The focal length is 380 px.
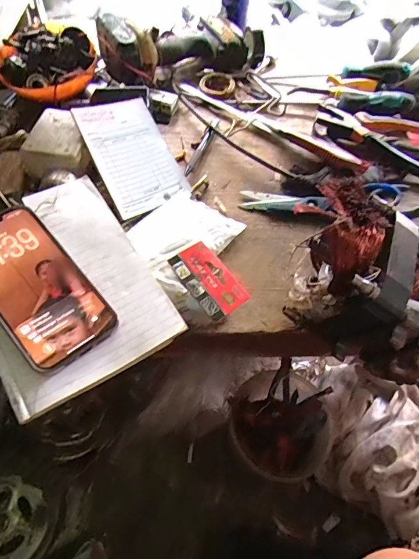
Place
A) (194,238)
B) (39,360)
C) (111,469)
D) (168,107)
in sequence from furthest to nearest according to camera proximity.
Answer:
(111,469), (168,107), (194,238), (39,360)

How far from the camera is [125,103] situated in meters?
0.490

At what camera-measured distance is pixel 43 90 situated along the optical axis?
52.3 centimetres

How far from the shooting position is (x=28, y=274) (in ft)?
1.130

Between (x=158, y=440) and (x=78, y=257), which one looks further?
(x=158, y=440)

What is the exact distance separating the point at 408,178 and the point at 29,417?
1.756ft

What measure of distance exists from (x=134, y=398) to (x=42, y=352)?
373 millimetres

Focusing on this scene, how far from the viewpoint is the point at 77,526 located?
1.775 feet

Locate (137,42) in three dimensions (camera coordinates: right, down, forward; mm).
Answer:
(-104, -344, 557)

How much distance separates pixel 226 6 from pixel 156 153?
0.356 m

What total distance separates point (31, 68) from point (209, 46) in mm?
274

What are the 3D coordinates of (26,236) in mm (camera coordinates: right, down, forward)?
(-173, -40, 361)

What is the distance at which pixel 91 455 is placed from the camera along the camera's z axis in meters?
0.576

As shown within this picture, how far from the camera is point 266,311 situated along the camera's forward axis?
0.412 meters

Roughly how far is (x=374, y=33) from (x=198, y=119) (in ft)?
1.696

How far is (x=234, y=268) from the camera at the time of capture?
0.436 meters

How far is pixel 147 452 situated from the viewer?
65.4cm

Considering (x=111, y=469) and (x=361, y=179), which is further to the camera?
(x=111, y=469)

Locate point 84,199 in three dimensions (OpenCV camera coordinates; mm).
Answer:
(-132, -84, 404)

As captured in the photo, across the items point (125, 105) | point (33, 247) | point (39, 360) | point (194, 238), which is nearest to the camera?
point (39, 360)

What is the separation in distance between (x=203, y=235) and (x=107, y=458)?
1.416 feet

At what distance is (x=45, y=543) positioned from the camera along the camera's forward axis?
50.2 cm
